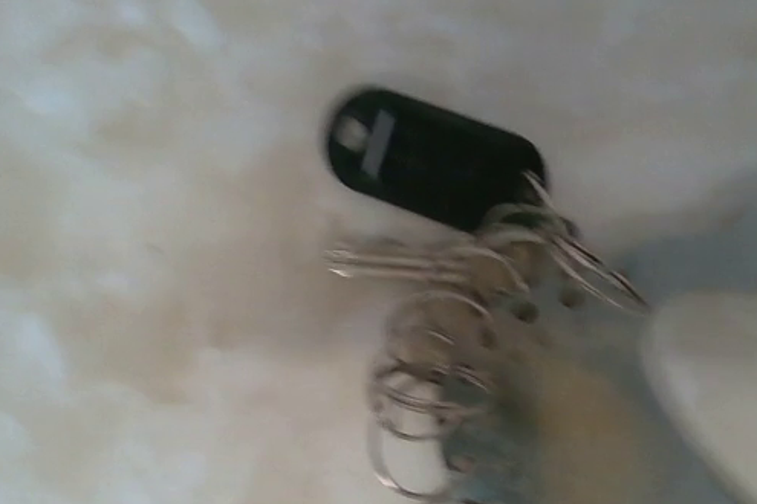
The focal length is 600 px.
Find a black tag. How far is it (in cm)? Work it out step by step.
Location: (436, 162)
Edges: (328, 125), (536, 199)
Apparent span = √((536 - 328)² + (199 - 125)²) = 221 px
Physical span ≈ 4.7 cm
Distance = focal length × physical span / apparent span = 600 × 4.7 / 221 = 12.8 cm
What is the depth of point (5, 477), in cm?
14.3
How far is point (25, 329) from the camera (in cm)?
14.0
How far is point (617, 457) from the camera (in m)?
0.13
